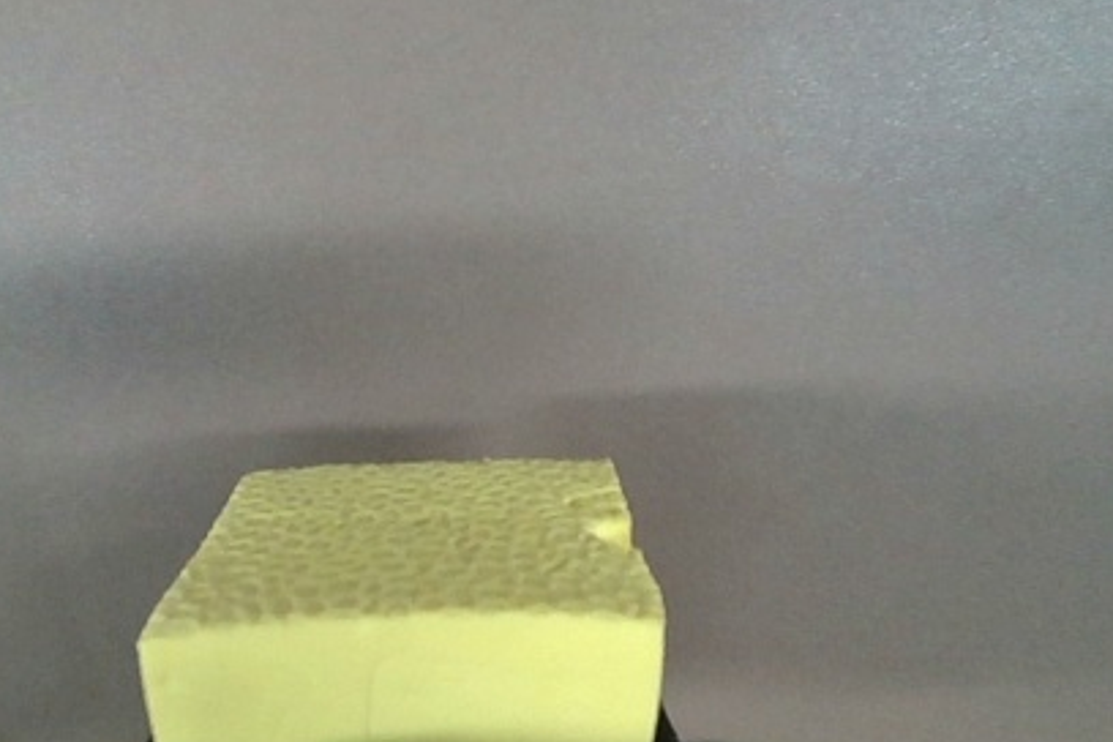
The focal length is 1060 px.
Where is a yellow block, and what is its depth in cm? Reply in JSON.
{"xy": [402, 658], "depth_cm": 11.4}
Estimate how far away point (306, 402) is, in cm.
24.6
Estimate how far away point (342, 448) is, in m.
0.246
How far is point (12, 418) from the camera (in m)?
0.252
